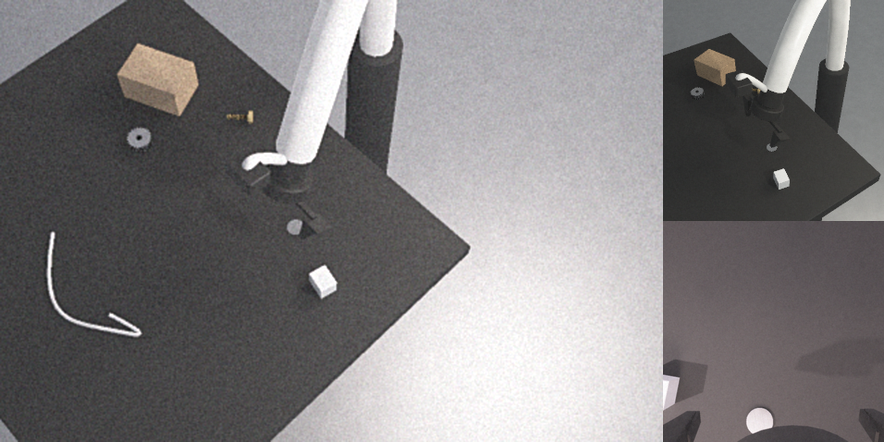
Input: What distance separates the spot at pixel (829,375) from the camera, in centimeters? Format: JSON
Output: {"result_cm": 21.2}
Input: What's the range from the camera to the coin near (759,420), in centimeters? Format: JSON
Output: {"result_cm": 20.3}
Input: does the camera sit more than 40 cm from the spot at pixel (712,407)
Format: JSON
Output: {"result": false}
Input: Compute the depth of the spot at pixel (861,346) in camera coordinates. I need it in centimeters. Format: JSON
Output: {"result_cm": 21.6}
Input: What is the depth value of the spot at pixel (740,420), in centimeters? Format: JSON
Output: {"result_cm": 20.5}
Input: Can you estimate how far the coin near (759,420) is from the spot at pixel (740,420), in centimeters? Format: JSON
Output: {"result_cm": 1.9}
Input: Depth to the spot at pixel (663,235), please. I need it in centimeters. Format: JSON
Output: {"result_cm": 21.8}
